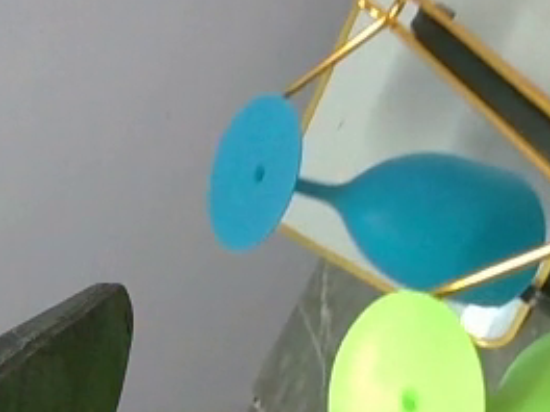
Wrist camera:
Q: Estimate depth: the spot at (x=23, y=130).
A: Looks like 617 mm.
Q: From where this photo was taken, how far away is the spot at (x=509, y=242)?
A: Estimated at 418 mm.
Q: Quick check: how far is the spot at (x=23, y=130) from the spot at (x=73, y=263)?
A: Around 130 mm.
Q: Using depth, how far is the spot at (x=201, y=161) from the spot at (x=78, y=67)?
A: Best guess: 133 mm.
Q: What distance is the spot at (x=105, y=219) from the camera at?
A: That's 685 mm.
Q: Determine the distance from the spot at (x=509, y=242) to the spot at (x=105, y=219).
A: Close to 372 mm.
